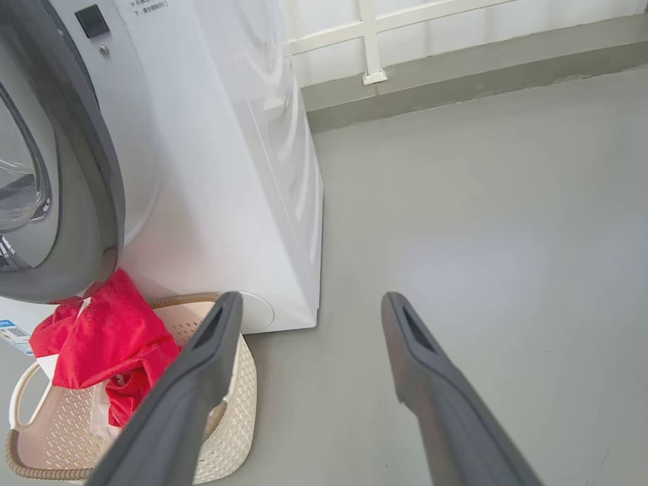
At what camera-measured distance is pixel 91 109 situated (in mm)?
285

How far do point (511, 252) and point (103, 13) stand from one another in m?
0.659

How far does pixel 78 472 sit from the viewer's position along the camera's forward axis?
33.3cm

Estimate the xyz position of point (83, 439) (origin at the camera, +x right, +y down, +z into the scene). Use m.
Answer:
(-0.351, 0.286, 0.463)

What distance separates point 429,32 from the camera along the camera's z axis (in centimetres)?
127.2

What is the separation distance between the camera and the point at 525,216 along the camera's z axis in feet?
2.315

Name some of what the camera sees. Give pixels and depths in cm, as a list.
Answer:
- washing machine (229,168): 37.8 cm

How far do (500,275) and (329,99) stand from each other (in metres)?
0.836

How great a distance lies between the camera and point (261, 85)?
1.489 ft

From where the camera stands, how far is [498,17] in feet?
4.098

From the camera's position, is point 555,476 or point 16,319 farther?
point 16,319

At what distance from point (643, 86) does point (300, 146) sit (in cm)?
96.5

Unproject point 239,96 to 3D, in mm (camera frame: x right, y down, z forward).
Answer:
(-85, -146, 361)

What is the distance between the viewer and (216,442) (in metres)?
0.366

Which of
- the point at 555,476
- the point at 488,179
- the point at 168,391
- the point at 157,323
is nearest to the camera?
the point at 168,391

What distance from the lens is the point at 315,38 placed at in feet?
3.918

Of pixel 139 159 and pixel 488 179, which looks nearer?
pixel 139 159

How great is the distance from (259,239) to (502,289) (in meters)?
0.408
